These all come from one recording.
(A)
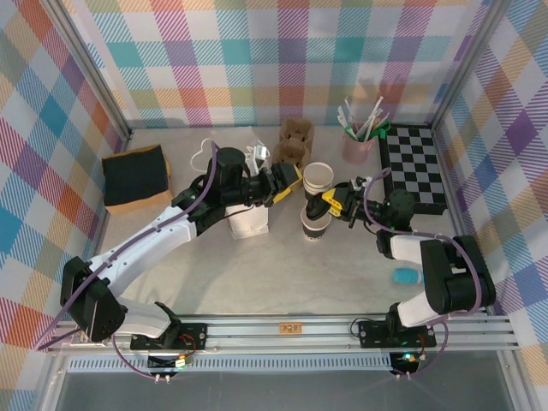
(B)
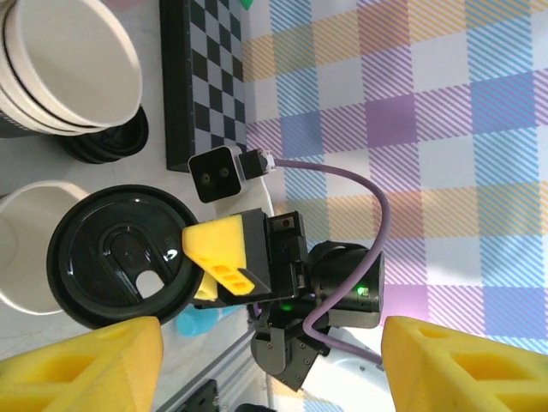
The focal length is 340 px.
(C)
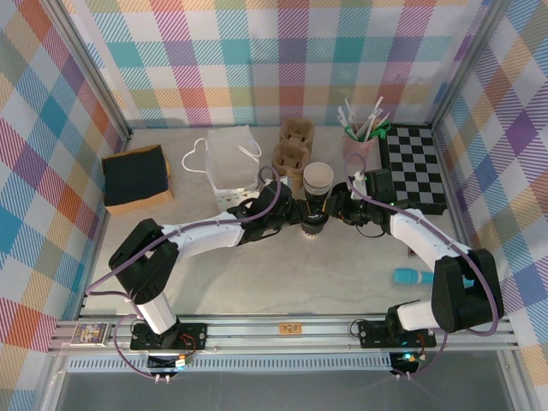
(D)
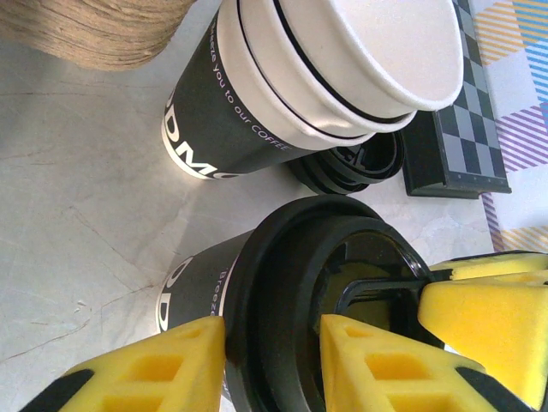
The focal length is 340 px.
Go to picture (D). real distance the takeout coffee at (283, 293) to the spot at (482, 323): 6 cm
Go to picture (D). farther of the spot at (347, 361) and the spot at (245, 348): the spot at (245, 348)
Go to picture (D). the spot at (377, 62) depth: 9 cm
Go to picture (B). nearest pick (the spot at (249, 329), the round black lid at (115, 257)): the round black lid at (115, 257)
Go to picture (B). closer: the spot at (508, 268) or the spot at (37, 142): the spot at (37, 142)
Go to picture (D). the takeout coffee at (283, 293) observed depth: 9 cm
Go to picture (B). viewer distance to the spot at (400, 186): 63 cm
